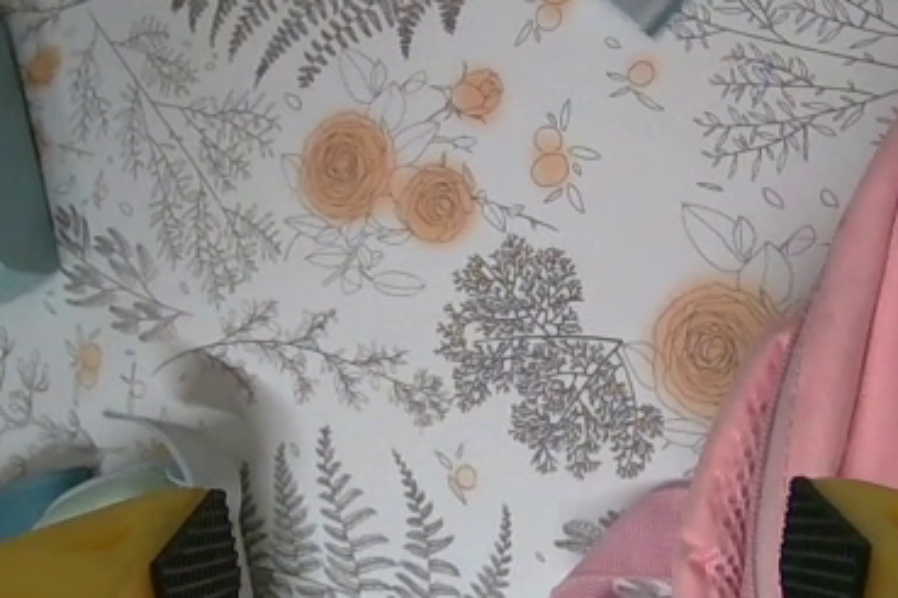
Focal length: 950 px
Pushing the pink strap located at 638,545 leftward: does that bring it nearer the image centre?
yes

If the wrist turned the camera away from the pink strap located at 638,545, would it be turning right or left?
left

